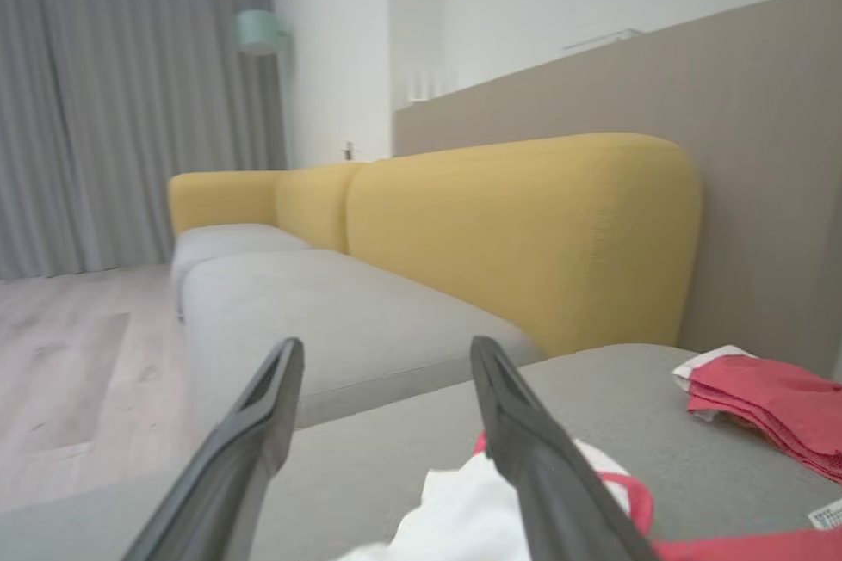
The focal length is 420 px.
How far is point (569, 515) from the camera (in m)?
0.062
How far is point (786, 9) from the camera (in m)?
0.639
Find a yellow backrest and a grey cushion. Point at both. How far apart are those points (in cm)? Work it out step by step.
Yellow backrest: at (541, 226), depth: about 77.4 cm
Grey cushion: at (385, 329), depth: about 71.3 cm
Gap in the image plane: about 34.5 cm
Depth gap = 77.4 - 71.3 = 6.1 cm
Total distance = sqrt(gap in the image plane^2 + depth gap^2) = sqrt(34.5^2 + 6.1^2) = 35.0 cm
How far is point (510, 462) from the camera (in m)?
0.079
